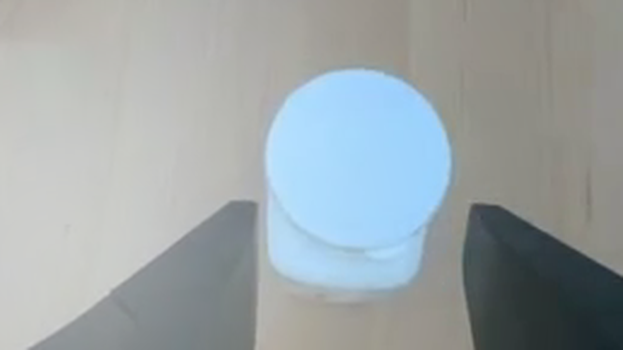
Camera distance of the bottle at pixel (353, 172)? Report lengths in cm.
16.3 centimeters
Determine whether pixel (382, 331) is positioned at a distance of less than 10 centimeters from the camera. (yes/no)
no
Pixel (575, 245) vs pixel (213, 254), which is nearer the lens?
pixel (213, 254)
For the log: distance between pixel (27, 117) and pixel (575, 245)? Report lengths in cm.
17.8 centimeters
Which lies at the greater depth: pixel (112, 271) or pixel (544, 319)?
pixel (112, 271)
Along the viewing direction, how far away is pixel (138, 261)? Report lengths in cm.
24.1 centimeters
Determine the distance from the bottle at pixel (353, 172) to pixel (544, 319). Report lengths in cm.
8.6 centimeters
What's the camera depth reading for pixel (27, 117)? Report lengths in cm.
25.0 centimeters
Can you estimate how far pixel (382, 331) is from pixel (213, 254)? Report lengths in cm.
16.0 centimeters
